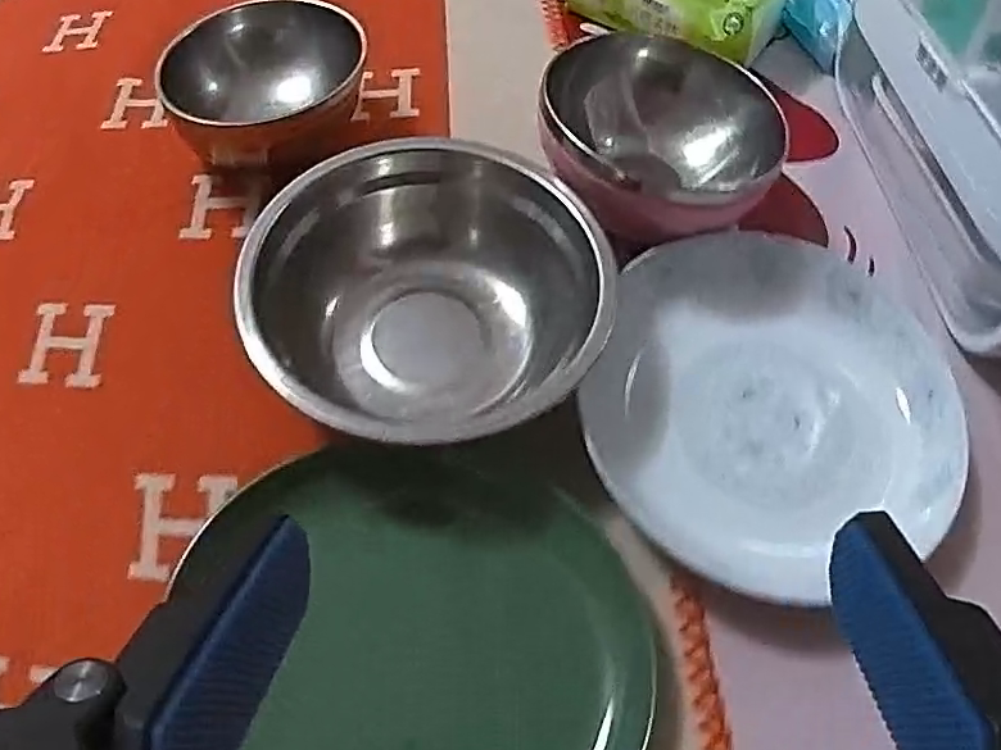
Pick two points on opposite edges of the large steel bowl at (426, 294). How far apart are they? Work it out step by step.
Physical size ≈ 14.9 cm
Edges: (237, 276), (613, 307)
Size in pixels = √((613 − 237)² + (307 − 276)²) = 377 px
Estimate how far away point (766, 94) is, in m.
0.383
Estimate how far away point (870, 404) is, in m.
0.343
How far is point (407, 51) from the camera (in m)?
0.467
